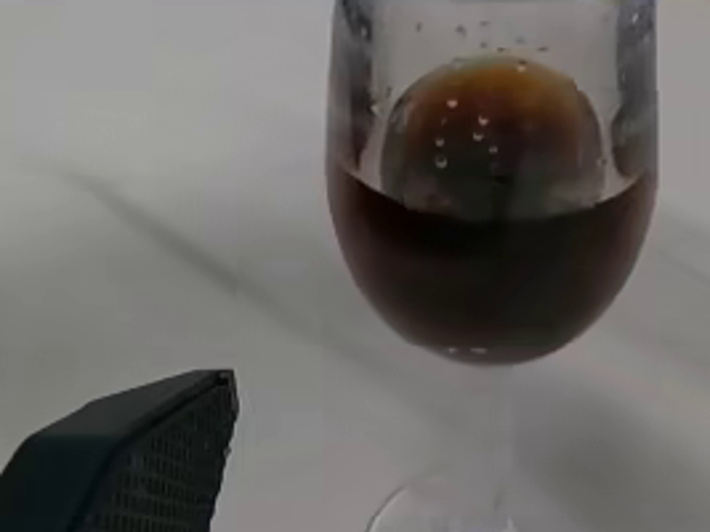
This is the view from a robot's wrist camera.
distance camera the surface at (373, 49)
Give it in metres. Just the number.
0.20
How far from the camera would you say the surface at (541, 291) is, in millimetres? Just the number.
207
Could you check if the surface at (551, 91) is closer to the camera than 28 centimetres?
yep
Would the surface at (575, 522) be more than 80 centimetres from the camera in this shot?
nope
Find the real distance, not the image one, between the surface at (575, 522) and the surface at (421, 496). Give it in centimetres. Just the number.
5
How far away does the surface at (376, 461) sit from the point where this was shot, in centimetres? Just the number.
33
